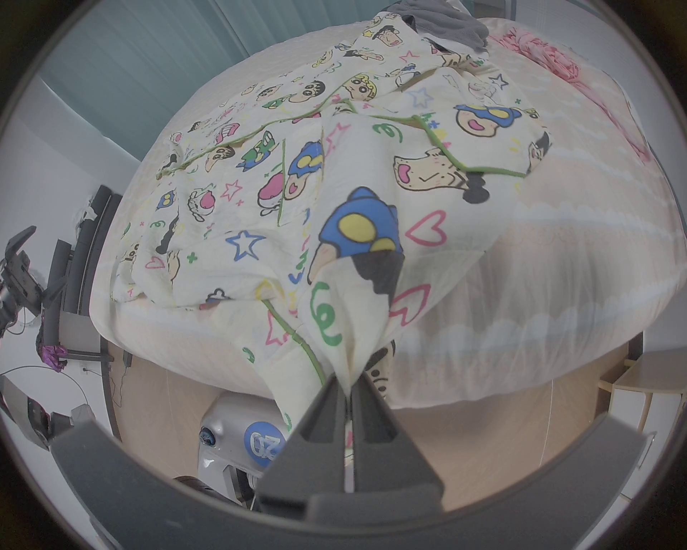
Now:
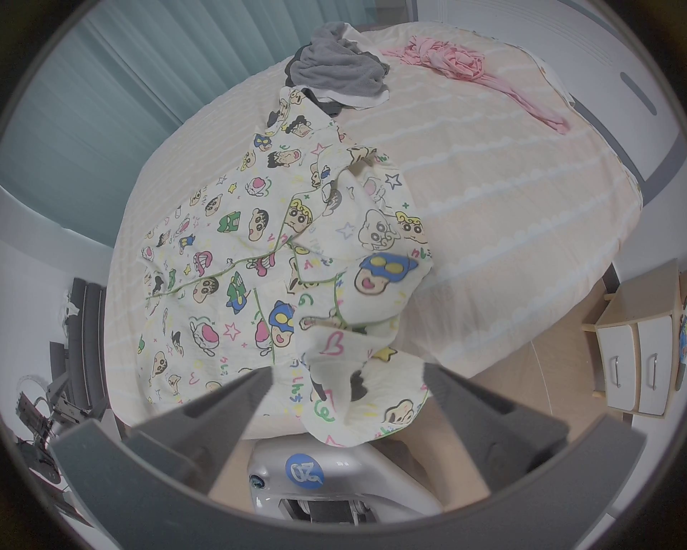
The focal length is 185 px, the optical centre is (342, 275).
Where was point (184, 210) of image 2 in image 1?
[232, 100]
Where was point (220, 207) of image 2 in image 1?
[276, 93]
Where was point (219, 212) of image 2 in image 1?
[272, 96]
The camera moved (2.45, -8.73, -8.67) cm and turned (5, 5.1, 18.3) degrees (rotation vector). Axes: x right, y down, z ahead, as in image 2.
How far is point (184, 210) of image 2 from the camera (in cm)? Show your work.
Match in image 1: (232, 100)
Lens distortion: too large to triangulate
Depth by eye ≈ 32.8 cm
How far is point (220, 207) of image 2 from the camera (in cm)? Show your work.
Match in image 1: (276, 93)
Lens distortion: too large to triangulate
Depth by eye ≈ 29.4 cm
